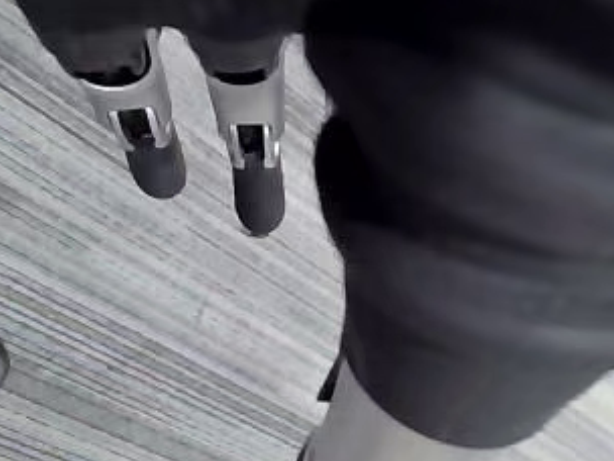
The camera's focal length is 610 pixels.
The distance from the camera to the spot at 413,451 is 0.11 m.
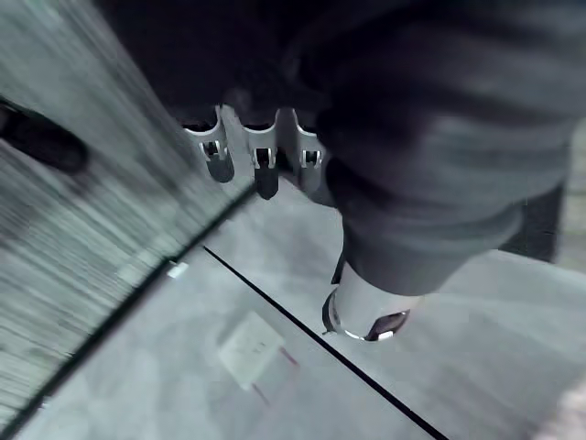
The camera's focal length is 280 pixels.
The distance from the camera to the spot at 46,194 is 0.49 m.
